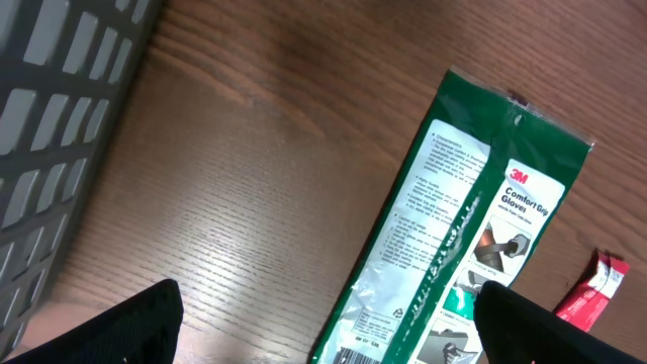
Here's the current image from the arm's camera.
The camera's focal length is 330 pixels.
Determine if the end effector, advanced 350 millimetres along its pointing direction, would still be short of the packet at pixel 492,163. no
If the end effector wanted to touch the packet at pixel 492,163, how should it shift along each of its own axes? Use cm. right: 13.0 centimetres, down: 2.6 centimetres, forward: 16.5 centimetres
